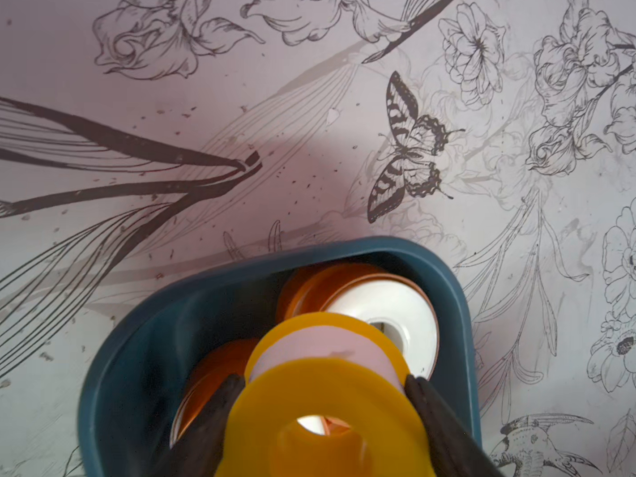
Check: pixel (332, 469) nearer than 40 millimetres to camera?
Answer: No
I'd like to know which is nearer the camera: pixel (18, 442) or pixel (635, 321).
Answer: Pixel (18, 442)
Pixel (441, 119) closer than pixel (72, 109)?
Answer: No
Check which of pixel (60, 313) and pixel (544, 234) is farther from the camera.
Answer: Pixel (544, 234)
